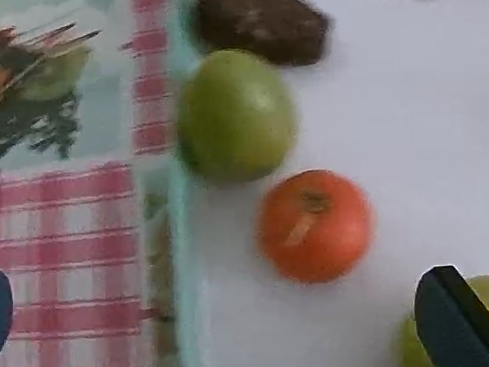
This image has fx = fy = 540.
From the lens, the orange fruit seen at [316, 219] is about 152 mm away.
The real-world distance between the white tray seen at [476, 109] and the orange fruit seen at [316, 219] is approximately 93 mm.
Edge to edge, the orange fruit seen at [316, 219] spans 35 mm.
Judging by eye, the white tray seen at [476, 109] is 196 mm from the camera.
